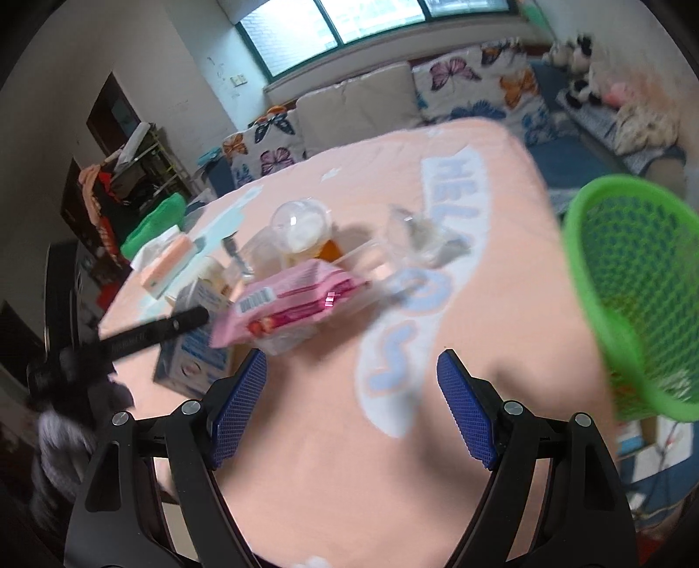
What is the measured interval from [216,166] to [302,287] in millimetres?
1691

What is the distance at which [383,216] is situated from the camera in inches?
12.52

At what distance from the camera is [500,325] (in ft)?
0.56

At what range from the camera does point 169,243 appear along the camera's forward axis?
0.51m

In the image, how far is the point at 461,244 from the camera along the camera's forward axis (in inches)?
9.38

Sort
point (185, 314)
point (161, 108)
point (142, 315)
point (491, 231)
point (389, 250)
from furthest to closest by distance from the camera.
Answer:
point (161, 108) > point (142, 315) > point (389, 250) > point (491, 231) > point (185, 314)

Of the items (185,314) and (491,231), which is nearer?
(185,314)

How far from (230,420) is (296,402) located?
5.22 inches

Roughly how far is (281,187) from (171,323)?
1.471ft

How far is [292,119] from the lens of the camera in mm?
1127

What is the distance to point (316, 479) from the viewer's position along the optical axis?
148 millimetres

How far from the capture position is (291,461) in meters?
0.16

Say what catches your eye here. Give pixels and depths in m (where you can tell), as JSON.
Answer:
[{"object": "pink wrapper", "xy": [293, 302], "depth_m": 0.190}, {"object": "green mesh basket", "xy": [634, 284]}, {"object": "carton", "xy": [197, 345], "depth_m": 0.203}]

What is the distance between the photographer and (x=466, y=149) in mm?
359

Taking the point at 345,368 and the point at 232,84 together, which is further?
the point at 232,84

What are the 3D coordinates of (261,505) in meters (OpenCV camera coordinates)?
(-0.067, 0.168, 0.142)

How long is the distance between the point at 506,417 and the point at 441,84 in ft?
3.87

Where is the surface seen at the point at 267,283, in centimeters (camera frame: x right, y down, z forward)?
(-6.5, 0.1, 20.1)
